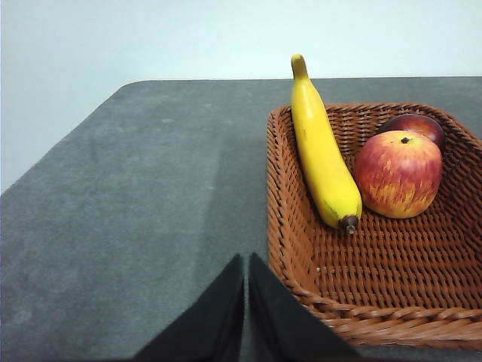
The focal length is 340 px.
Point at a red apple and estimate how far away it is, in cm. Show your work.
Pixel: (399, 162)
Edge pixels: (398, 130), (398, 217)
Apparent span = 217 - 130 = 87 px
Actual span ≈ 7.5 cm
Distance = focal length · actual span / apparent span = 340 · 7.5 / 87 = 29.3 cm
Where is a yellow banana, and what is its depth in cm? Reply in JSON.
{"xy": [335, 194], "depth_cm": 27.2}
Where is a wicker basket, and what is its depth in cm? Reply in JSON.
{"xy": [399, 282], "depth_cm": 24.8}
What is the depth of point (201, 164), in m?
0.410
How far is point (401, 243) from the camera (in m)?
0.281
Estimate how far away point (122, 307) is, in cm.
24.2
